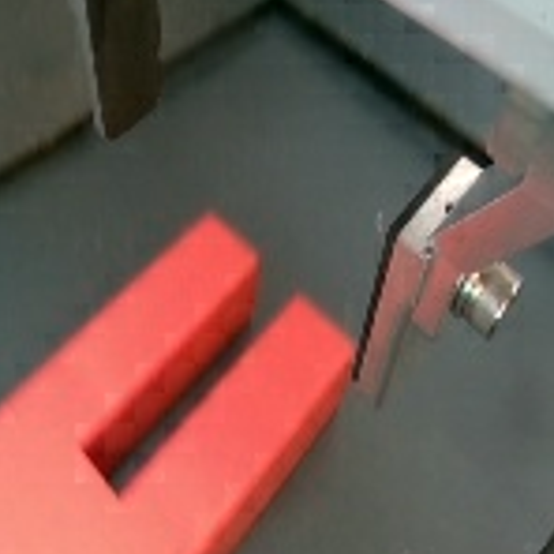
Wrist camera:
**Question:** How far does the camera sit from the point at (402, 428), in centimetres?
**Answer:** About 19.7 centimetres from the camera.

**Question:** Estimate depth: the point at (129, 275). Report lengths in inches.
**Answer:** Close to 8.5 inches.

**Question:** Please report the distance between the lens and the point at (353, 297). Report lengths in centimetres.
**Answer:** Estimated at 22.3 centimetres.

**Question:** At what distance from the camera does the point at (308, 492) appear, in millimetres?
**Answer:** Its depth is about 180 millimetres.

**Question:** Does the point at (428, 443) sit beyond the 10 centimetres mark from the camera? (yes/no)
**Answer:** Yes.

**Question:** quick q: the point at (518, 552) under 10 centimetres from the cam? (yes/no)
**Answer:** No.

